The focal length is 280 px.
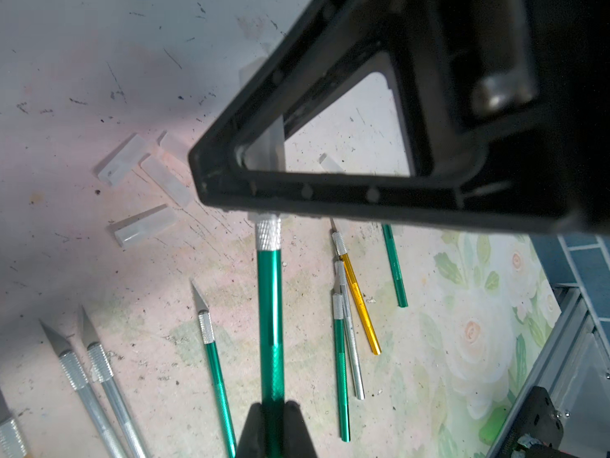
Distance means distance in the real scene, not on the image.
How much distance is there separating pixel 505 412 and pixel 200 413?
36.8 centimetres

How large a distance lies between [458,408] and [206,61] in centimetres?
40.1

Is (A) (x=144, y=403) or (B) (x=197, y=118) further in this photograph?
(B) (x=197, y=118)

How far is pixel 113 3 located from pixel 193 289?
19.9 cm

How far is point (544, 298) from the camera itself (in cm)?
44.7

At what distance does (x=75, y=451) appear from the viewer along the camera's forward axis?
0.136m

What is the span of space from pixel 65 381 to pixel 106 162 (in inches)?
4.97

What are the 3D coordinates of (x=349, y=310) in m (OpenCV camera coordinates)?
(0.038, 0.068, 0.247)

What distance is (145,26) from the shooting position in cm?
20.4

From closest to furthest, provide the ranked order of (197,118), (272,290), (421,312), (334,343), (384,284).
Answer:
(272,290) → (197,118) → (334,343) → (384,284) → (421,312)

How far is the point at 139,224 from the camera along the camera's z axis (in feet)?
0.568

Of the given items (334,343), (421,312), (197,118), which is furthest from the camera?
(421,312)

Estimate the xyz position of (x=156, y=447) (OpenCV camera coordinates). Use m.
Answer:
(-0.094, 0.128, 0.158)

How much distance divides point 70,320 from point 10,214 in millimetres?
66

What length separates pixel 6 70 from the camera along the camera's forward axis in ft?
0.504

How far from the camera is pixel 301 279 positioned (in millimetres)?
235

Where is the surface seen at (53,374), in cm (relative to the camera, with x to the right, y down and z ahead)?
(-14.3, 7.7, 13.8)

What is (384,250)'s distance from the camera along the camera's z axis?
0.293 m

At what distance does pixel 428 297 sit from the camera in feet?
1.031

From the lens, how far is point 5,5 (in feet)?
0.524

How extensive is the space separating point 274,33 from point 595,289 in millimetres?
600

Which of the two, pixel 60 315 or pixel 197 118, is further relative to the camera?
pixel 197 118

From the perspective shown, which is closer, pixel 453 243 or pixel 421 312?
pixel 421 312
